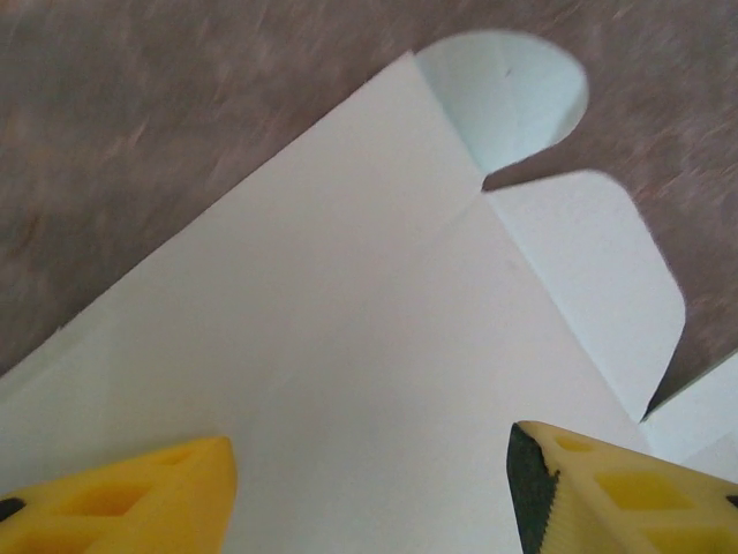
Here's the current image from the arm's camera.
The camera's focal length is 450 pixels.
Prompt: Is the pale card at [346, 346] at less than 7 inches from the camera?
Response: yes

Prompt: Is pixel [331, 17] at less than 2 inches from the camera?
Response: no

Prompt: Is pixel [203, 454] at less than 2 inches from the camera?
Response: no

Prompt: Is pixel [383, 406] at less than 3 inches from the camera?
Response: no

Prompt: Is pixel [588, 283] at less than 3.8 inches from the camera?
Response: no

